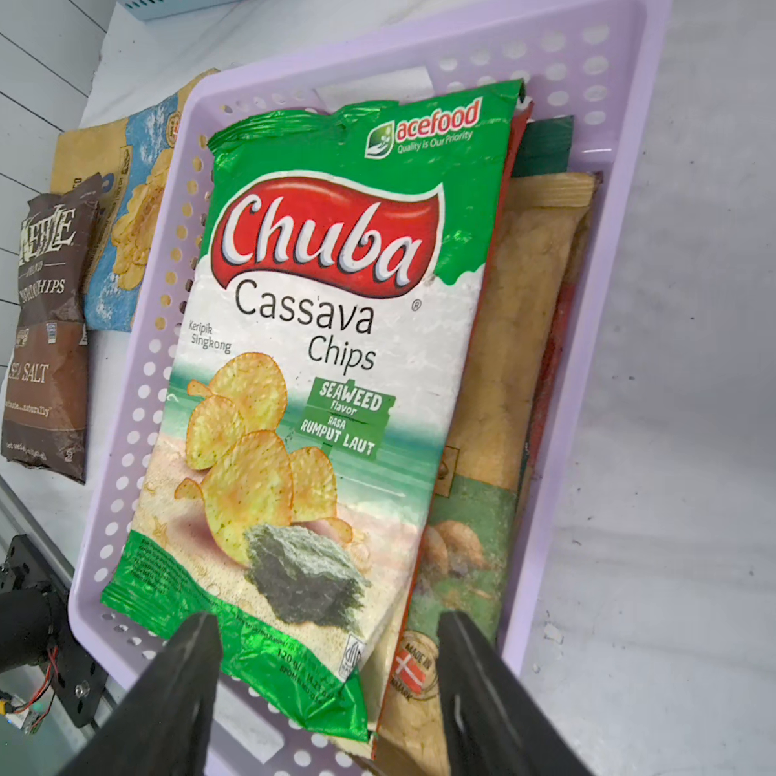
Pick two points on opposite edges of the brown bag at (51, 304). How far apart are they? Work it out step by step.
Actual size: about 27.5 cm
Edge pixels: (42, 467), (58, 195)
Size in pixels = sqrt((58 - 42)^2 + (467 - 195)^2) = 272 px
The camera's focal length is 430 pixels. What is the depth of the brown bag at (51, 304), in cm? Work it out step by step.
Distance from the camera = focal length * actual size / size in pixels = 430 * 27.5 / 272 = 43.5 cm
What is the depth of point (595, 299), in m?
0.148
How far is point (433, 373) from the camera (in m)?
0.192
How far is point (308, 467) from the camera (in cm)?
21.4
